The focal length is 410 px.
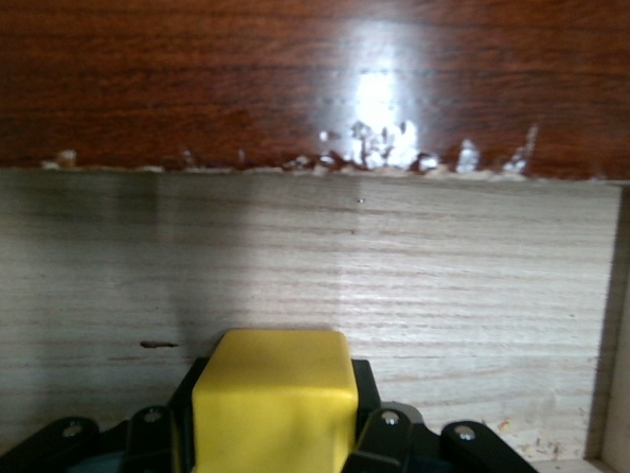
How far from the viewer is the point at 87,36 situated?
74 mm

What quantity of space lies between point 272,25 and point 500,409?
0.195m

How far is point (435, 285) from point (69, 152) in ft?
0.493

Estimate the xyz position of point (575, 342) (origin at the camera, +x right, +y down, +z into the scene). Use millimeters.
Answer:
(124, 50, 195)

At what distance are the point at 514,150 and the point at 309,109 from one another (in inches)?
1.71

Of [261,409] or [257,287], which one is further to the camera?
[257,287]

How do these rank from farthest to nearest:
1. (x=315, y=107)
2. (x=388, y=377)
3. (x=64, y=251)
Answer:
(x=388, y=377) → (x=64, y=251) → (x=315, y=107)

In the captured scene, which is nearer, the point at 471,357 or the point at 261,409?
the point at 261,409

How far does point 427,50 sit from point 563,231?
0.471 feet

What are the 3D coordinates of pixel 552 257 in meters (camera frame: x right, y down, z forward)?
(0.109, 0.009, 0.188)

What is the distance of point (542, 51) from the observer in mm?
85

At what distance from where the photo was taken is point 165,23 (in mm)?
75

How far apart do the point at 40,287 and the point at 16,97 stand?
0.111 metres

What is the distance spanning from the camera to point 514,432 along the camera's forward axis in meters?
0.197

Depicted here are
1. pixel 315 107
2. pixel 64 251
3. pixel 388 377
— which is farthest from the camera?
pixel 388 377

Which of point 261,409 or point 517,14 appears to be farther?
point 261,409

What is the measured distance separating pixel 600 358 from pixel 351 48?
7.92 inches

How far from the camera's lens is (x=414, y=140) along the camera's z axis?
0.271 feet

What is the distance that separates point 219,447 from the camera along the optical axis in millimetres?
127

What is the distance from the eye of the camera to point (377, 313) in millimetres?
179

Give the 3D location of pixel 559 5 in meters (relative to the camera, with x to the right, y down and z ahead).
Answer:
(0.051, -0.048, 0.085)

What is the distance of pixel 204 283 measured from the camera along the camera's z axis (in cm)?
16.8

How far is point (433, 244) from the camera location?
179mm
